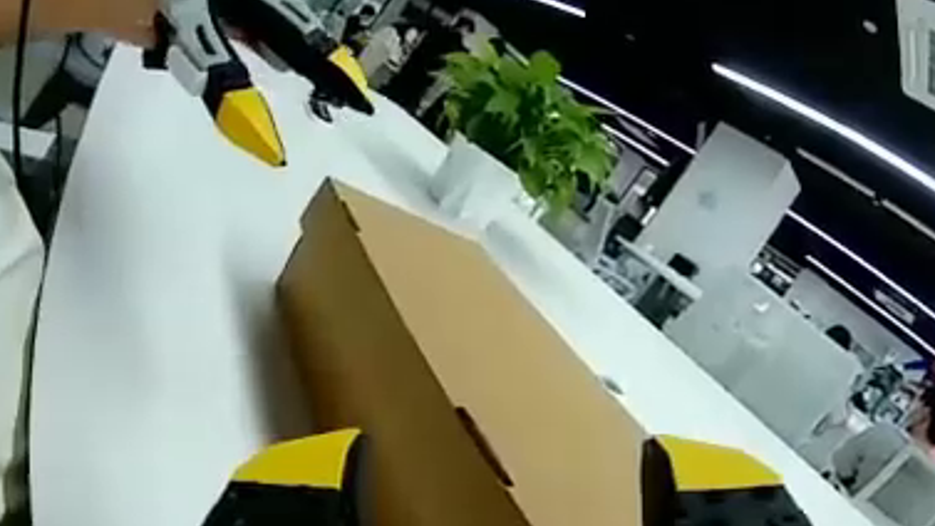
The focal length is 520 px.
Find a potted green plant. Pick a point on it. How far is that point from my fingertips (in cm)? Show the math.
Where the fingertips would meet: at (532, 418), depth ≈ 12.8 cm
Potted green plant: at (524, 122), depth ≈ 88.3 cm
Ahead = object depth - fingertip depth = 88.3 - 12.8 = 75.5 cm
Right of the fingertips ≈ 4.9 cm
Down from the fingertips ≈ -19.6 cm
Straight-line distance = √(ahead² + right² + down²) = √(75.5² + 4.9² + (-19.6)²) = 78.2 cm
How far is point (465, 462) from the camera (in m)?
0.176
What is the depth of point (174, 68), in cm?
25.8
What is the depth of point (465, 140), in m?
0.933
